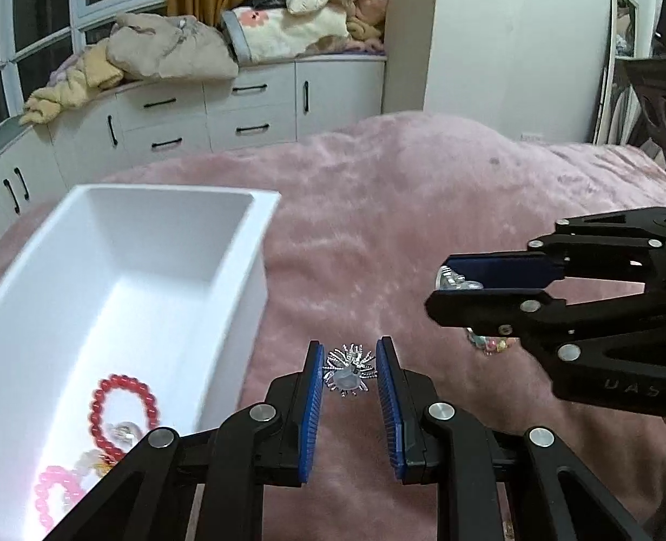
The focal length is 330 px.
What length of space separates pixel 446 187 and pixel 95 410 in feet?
1.266

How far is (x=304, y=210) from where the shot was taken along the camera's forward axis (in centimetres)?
33.5

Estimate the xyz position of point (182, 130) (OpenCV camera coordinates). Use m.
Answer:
(-0.595, -0.548, 1.131)

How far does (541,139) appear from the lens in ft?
4.271

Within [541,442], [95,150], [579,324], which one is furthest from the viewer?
[95,150]

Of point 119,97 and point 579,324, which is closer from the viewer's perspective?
point 579,324

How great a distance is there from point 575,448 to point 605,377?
6.74 inches

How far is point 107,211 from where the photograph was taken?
225 mm

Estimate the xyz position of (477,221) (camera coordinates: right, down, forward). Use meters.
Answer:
(0.143, -0.048, 0.304)

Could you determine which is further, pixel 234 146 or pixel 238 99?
pixel 234 146

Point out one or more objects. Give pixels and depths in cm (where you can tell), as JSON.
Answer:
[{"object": "red bead bracelet", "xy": [123, 410]}, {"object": "pink bead bracelet", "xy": [55, 494]}, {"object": "white box", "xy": [212, 327], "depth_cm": 13.7}, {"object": "silver spiky brooch", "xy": [348, 371], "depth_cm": 13.5}]

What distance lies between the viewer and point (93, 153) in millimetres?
1045

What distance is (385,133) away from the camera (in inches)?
16.69

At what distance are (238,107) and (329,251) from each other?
3.619 feet

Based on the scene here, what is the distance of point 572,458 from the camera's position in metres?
0.052

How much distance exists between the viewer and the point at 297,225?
0.320 m

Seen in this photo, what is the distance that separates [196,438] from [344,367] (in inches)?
2.99

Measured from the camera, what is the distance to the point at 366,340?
0.250 m
